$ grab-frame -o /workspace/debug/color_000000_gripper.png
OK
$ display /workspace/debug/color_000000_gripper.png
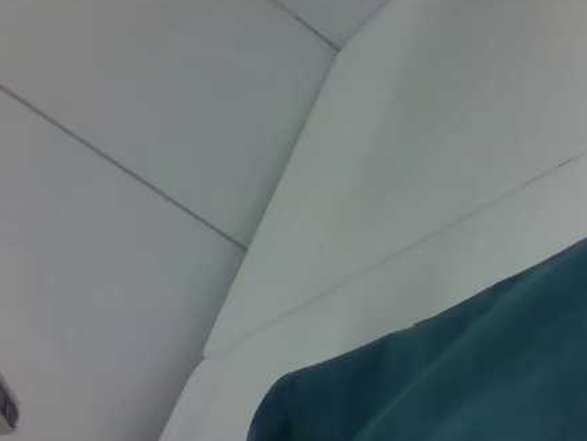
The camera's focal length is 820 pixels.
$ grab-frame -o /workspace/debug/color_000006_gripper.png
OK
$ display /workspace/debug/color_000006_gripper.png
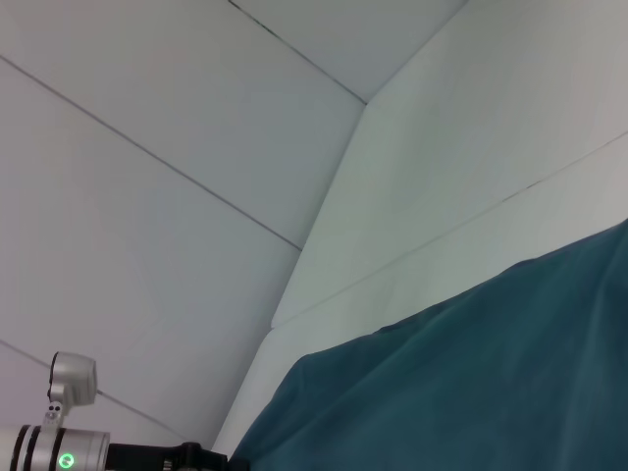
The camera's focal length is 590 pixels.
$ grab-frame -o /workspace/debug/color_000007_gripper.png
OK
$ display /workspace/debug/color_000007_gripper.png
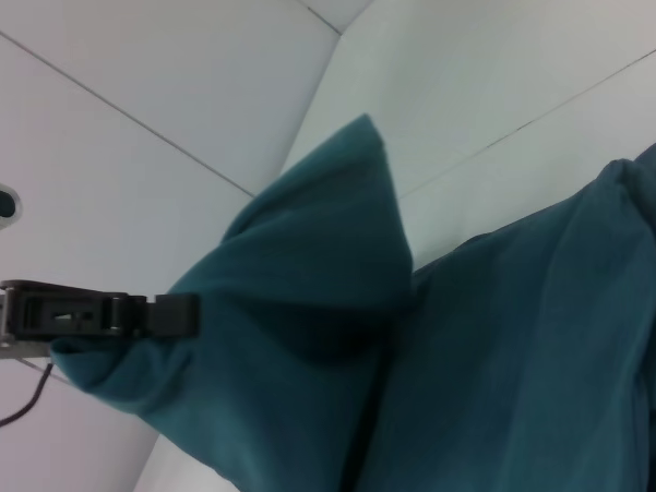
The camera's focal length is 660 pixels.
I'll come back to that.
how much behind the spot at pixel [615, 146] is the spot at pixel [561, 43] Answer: 13.5cm
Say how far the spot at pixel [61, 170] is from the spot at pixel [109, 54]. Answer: 20.7cm
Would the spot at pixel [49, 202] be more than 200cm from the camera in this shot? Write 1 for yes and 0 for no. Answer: 0
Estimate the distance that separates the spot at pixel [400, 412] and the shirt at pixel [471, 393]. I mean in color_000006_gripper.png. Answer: 8.2cm
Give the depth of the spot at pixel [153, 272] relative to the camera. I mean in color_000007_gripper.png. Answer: 103.9cm
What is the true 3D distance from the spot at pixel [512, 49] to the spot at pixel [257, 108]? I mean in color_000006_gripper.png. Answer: 56.8cm
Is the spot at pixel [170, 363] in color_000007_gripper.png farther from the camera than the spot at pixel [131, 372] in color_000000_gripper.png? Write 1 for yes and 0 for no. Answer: 0
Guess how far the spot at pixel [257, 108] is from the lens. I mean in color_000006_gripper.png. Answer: 120.4cm
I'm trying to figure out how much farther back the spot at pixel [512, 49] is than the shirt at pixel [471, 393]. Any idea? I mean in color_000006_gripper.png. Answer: 36.0cm
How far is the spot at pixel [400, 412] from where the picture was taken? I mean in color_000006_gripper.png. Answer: 48.3cm
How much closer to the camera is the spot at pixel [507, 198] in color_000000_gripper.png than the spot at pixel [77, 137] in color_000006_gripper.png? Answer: 43.5cm
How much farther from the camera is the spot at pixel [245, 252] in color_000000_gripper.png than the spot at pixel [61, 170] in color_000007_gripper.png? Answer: 19.1cm
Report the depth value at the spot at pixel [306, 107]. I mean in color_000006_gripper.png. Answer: 126.3cm
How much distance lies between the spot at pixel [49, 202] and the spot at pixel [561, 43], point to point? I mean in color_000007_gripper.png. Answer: 74.2cm
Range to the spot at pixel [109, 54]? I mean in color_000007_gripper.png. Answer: 105.6cm
